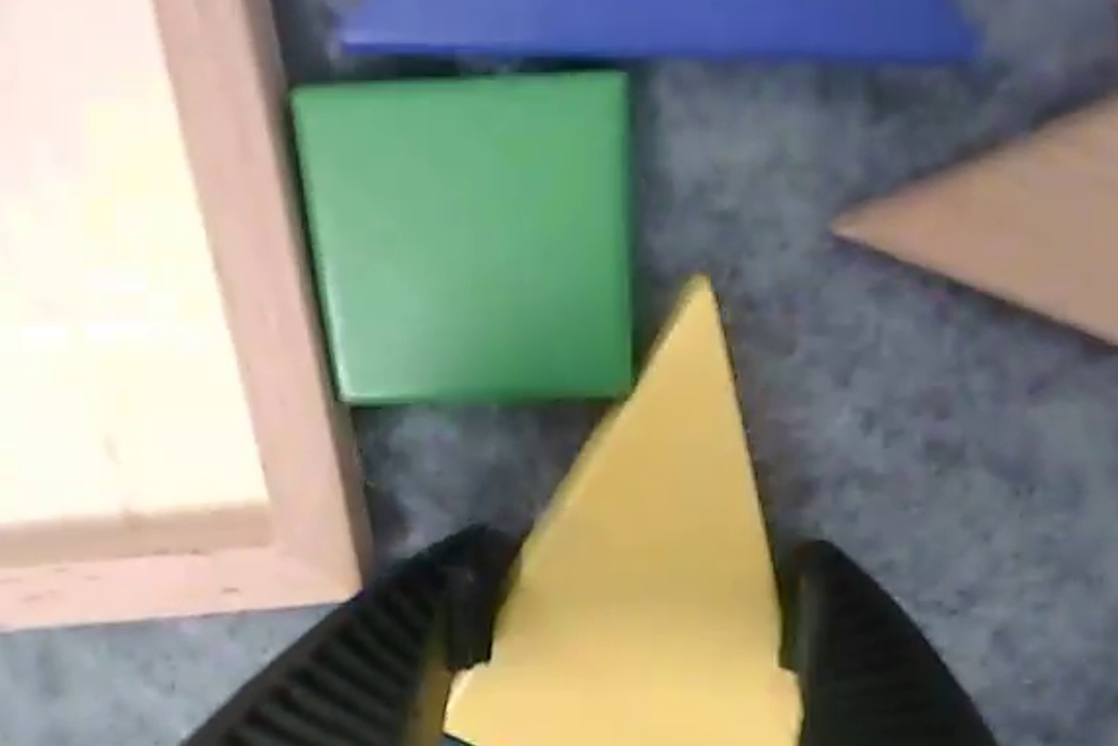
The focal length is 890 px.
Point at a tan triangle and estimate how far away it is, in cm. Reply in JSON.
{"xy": [1054, 220], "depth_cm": 9.5}
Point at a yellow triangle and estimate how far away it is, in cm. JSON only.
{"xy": [643, 535], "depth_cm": 10.9}
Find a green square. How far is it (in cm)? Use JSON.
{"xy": [465, 233], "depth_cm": 9.8}
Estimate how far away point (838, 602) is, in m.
0.104
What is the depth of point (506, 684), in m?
0.117
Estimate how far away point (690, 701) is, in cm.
11.7
